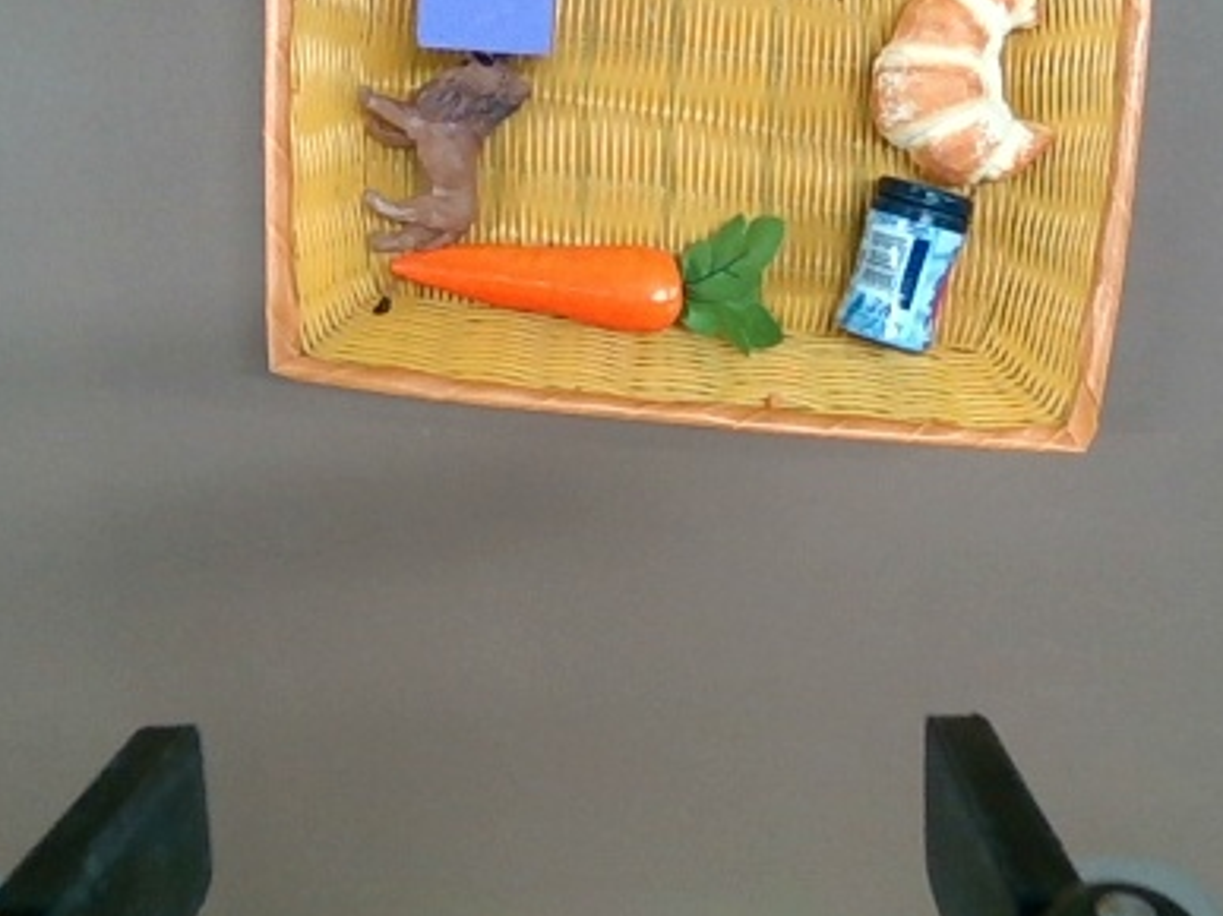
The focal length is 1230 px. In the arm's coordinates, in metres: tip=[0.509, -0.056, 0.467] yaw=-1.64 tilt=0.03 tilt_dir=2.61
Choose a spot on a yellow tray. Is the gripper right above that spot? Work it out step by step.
Yellow tray: at (314, 99)
Spot straight below the gripper: (631, 291)
Offset right in the image ≈ -0.145 m
Offset up in the image ≈ 0.092 m
Image right, in the arm's axes = (cos(yaw), sin(yaw)) = (cos(-1.64), sin(-1.64)) = (-0.069, -0.998)
Image up, in the arm's axes = (-sin(yaw), cos(yaw)) = (0.998, -0.069)
Move = offset right × image right + offset up × image up = -0.145 × (-0.069, -0.998) + 0.092 × (0.998, -0.069) = (0.102, 0.138) m
New position = tip + move = (0.509, -0.056) + (0.102, 0.138) = (0.611, 0.082) m
Distance to move = √(0.102² + 0.138²) = 0.172 m
Lined up (within 0.02 m)? 0.172 ≥ 0.02, so no
